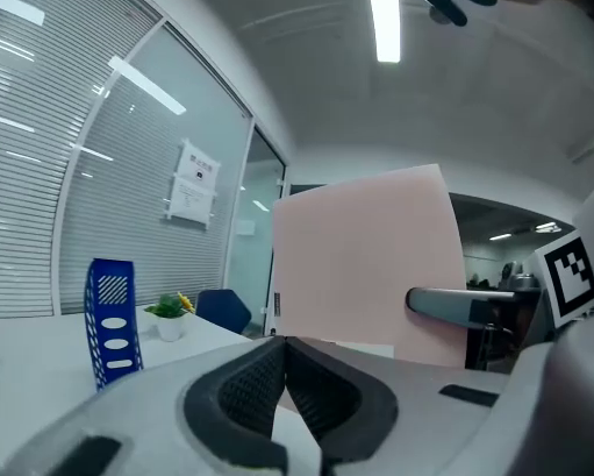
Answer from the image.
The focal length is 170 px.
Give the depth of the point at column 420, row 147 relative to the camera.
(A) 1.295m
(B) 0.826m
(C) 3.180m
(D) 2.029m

(D) 2.029m

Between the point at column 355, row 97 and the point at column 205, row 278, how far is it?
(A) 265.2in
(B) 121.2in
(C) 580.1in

(B) 121.2in

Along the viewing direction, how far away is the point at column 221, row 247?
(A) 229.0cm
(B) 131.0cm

(B) 131.0cm

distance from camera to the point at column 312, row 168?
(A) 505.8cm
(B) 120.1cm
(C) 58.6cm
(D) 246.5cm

(D) 246.5cm

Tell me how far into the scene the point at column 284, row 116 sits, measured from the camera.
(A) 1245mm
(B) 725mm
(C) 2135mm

(C) 2135mm

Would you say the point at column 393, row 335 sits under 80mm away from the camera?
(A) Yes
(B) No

(B) No

